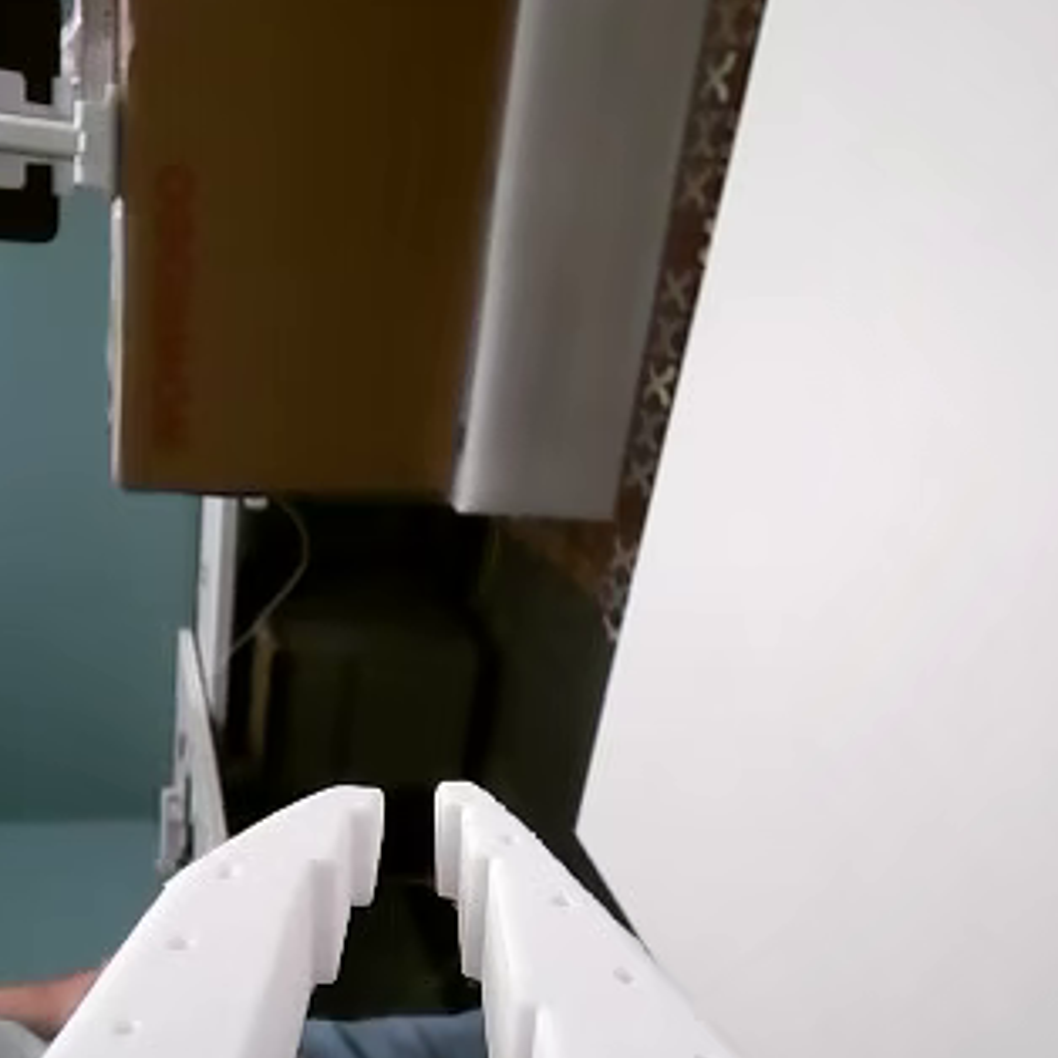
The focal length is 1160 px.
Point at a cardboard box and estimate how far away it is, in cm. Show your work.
Position in the image: (308, 156)
Opposite edges: (121, 156), (495, 167)
Apparent size = √((495 − 121)² + (167 − 156)²) = 374 px
Physical size ≈ 25.7 cm
Depth = focal length × physical size ÷ apparent size = 1160 × 25.7 ÷ 374 = 79.7 cm
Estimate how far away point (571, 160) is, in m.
0.824
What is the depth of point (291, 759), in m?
2.545
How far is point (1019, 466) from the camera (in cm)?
29.7
